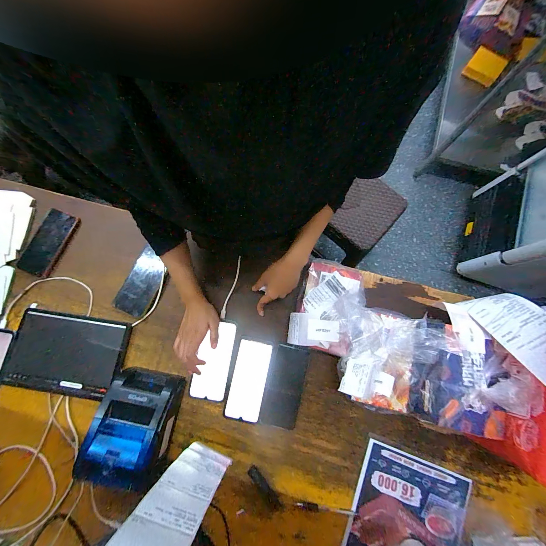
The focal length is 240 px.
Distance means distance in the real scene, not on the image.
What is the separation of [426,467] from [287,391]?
0.31m

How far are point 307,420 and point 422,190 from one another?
57.95 inches

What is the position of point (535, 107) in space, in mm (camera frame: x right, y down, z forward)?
(1399, -881, 1263)

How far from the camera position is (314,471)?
485mm

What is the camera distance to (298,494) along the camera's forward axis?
478mm

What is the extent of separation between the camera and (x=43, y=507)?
0.46 meters

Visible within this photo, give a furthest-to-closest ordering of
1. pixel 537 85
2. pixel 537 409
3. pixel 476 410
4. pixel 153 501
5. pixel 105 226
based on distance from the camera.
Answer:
1. pixel 537 85
2. pixel 105 226
3. pixel 476 410
4. pixel 537 409
5. pixel 153 501

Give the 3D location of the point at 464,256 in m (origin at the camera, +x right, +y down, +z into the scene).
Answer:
(1.062, -0.093, 1.313)

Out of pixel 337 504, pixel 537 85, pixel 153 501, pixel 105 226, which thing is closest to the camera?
pixel 153 501

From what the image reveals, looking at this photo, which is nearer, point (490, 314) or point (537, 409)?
point (537, 409)

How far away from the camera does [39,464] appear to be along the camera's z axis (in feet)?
1.56

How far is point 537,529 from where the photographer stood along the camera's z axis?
0.44m

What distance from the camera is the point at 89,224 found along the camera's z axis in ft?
1.92

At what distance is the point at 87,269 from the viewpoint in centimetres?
57.0

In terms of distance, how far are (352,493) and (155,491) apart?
41.6 centimetres

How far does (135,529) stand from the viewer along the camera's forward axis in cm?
20.9

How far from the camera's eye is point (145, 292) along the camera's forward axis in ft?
1.79

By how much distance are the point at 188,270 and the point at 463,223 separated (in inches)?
62.94

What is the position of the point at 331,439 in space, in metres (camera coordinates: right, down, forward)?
(0.121, 0.347, 0.495)

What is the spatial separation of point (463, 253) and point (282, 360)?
1.35m

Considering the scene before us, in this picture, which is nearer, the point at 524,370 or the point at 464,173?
the point at 524,370

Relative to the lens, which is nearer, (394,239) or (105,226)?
(105,226)

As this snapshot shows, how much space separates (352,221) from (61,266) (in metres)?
0.91
